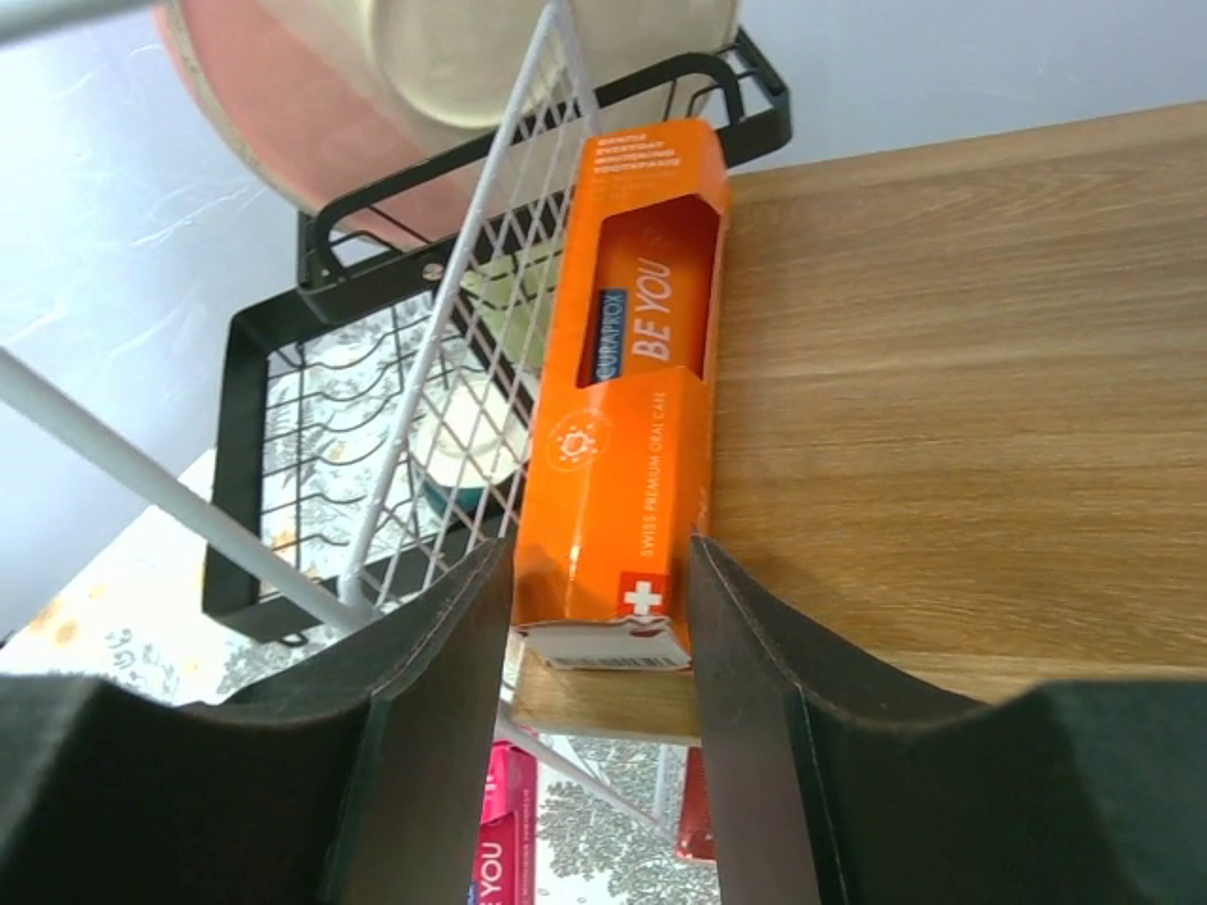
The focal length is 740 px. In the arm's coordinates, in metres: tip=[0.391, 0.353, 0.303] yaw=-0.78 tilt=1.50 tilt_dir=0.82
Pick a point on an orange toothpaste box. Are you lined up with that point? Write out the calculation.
Orange toothpaste box: at (623, 434)
Going straight down, the gripper lands at: (597, 555)
Error right in the image: about 0.006 m
Error up in the image: about 0.027 m
Image right, in the arm's axes = (cos(yaw), sin(yaw)) = (cos(-0.78), sin(-0.78)) = (0.711, -0.703)
Image up, in the arm's axes = (-sin(yaw), cos(yaw)) = (0.703, 0.711)
Move = error right * image right + error up * image up = 0.006 * (0.711, -0.703) + 0.027 * (0.703, 0.711) = (0.023, 0.015) m
Target = tip + move = (0.391, 0.353) + (0.023, 0.015) = (0.414, 0.368) m
Length of the move = sqrt(0.023^2 + 0.015^2) = 0.027 m
Lined up (within 0.02 m)? 0.027 >= 0.02, so no
